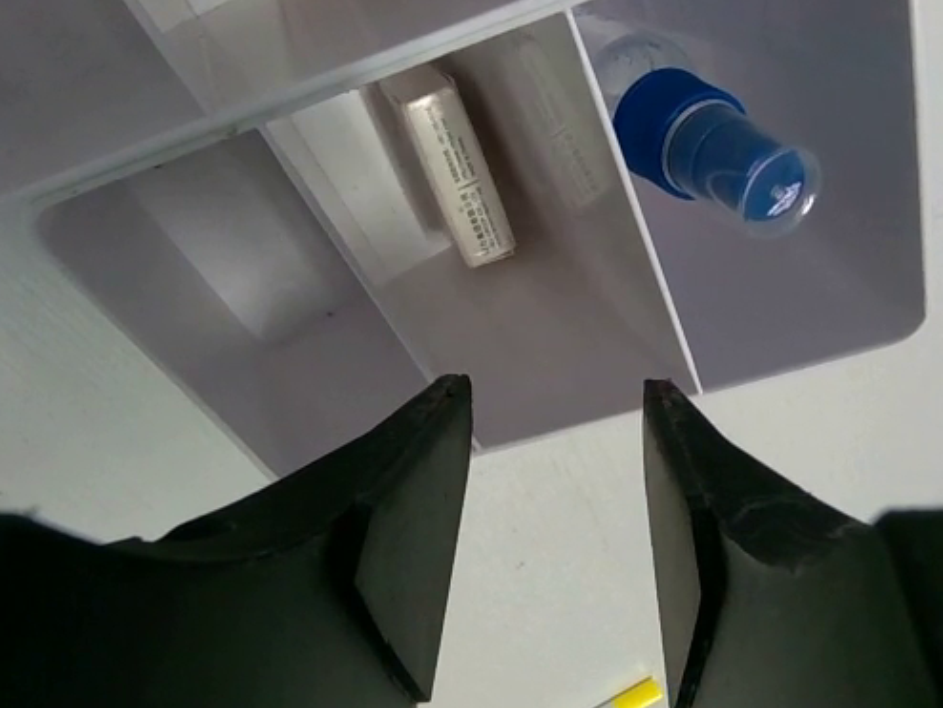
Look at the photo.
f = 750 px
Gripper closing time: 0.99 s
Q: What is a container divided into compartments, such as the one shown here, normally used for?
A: Organising and storing small items
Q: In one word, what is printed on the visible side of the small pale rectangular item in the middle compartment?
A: Text
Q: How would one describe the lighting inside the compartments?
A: Dim and shadowy
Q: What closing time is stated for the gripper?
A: The stated gripper closing time is 0.99 s.
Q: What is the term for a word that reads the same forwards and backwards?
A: Such a word is called a palindrome.
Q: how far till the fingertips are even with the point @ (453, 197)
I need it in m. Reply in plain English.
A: I'd say 0.076m.
